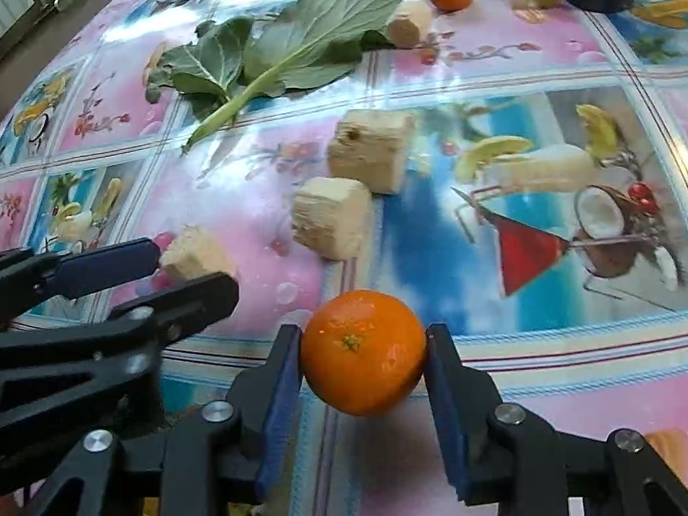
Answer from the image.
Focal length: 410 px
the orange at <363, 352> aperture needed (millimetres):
34
